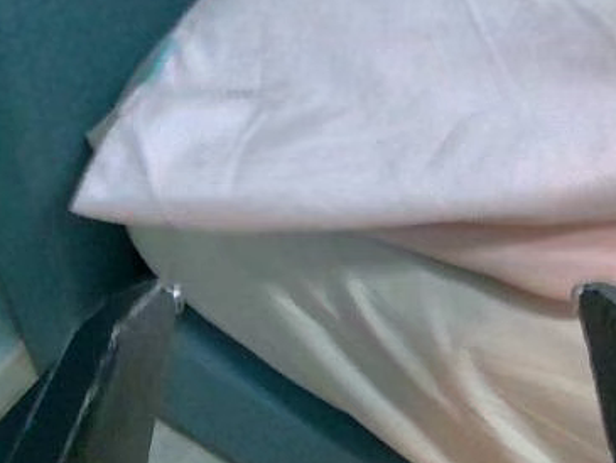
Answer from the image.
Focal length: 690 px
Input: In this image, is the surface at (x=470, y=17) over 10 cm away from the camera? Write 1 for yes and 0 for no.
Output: 1
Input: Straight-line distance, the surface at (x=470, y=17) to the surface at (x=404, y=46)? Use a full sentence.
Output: The vector from the surface at (x=470, y=17) to the surface at (x=404, y=46) has a length of 2.6 cm.
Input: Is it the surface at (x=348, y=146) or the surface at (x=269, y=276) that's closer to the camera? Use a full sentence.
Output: Comparing the surface at (x=348, y=146) and the surface at (x=269, y=276), the smaller distance from the camera belongs to the surface at (x=348, y=146).
